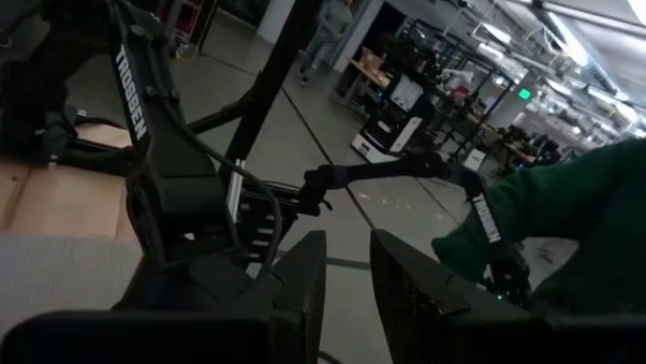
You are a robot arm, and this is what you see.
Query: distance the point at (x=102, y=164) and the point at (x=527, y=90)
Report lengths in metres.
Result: 5.591
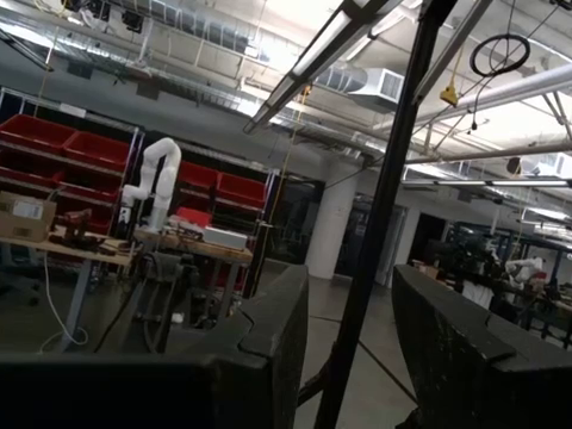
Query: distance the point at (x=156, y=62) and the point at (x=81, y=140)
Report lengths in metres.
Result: 1.227
